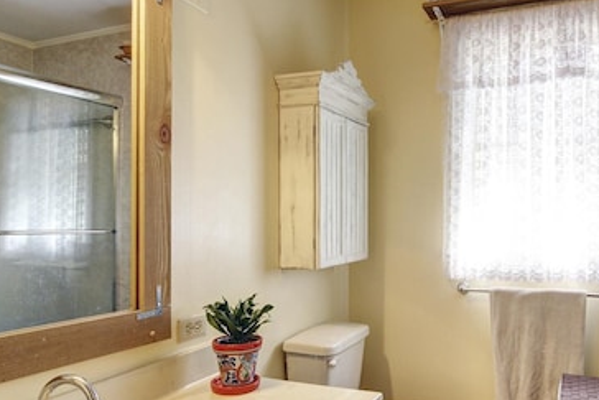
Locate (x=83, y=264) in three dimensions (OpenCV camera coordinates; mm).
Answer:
(-474, 146, 1194)

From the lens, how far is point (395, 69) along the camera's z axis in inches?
87.5

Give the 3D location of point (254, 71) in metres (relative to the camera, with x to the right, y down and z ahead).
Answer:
(-0.14, -0.45, 1.73)

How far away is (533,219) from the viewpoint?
1.82 metres

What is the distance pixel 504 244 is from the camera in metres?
1.89

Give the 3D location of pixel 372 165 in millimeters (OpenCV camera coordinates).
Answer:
(361, -165, 2267)

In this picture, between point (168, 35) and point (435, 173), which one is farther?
point (435, 173)

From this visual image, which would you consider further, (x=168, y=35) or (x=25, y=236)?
(x=168, y=35)

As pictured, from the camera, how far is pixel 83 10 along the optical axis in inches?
47.1

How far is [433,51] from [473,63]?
8.4 inches

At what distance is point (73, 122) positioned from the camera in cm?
117

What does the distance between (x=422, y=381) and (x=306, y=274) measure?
2.47 ft

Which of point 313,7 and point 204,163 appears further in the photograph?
point 313,7

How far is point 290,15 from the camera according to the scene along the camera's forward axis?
1952 millimetres

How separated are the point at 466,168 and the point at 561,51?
608 millimetres

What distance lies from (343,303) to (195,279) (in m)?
1.02

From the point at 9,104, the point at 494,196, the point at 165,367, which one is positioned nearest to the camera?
the point at 9,104

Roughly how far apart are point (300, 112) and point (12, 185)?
96 centimetres

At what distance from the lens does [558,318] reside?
174 centimetres

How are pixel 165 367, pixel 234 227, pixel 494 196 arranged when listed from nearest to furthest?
pixel 165 367 < pixel 234 227 < pixel 494 196

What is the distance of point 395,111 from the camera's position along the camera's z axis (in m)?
2.22

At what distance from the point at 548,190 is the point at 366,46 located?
1098 mm

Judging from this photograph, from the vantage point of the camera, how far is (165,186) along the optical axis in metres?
1.34
